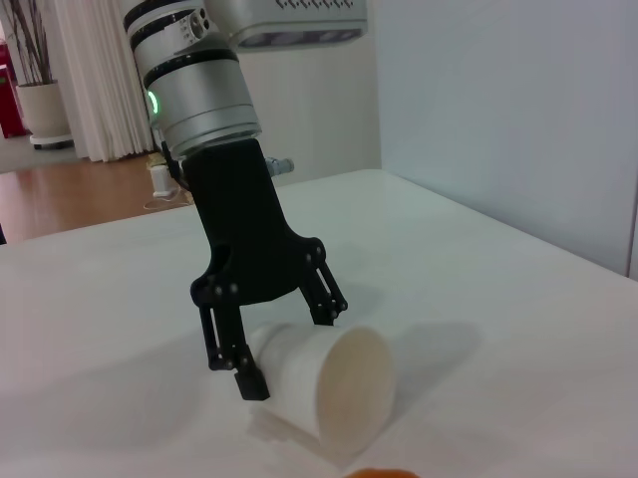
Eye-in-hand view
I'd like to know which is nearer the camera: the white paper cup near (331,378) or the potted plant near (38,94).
white paper cup
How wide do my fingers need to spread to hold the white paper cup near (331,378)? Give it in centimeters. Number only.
6
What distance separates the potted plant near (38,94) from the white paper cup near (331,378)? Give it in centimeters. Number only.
345
